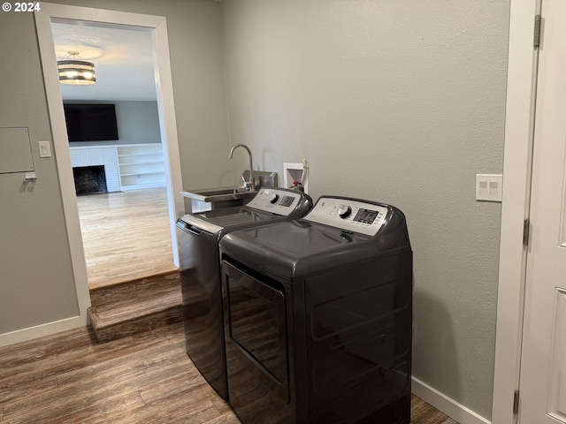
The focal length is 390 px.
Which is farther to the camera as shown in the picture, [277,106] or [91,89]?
[91,89]

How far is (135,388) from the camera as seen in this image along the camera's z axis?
2.25 m

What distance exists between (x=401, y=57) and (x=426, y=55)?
5.4 inches

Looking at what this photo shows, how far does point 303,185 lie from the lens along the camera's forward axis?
2629mm

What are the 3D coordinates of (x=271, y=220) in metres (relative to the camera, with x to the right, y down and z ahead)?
(-0.06, 0.04, 2.06)

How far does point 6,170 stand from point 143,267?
4.66 ft

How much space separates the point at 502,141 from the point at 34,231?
2930 millimetres

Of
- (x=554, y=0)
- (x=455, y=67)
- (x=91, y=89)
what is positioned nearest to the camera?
(x=554, y=0)

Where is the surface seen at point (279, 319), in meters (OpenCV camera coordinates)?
(-0.01, 0.40, 1.45)

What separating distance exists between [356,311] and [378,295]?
12 centimetres

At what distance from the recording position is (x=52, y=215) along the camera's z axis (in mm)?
2840

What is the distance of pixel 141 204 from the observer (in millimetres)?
8109

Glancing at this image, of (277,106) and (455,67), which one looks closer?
(455,67)

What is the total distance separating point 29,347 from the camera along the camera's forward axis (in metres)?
2.75

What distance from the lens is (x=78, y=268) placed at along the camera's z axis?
296cm

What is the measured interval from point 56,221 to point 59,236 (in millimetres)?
114

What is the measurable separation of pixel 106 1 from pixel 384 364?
9.84ft

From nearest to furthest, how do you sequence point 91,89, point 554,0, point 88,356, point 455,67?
point 554,0
point 455,67
point 88,356
point 91,89

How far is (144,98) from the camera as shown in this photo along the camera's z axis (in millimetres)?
10461

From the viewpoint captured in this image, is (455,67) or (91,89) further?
(91,89)

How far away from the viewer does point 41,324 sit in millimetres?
2893

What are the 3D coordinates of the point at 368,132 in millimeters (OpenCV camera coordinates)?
(444, -416, 2049)

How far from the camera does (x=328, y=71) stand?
2.25 metres
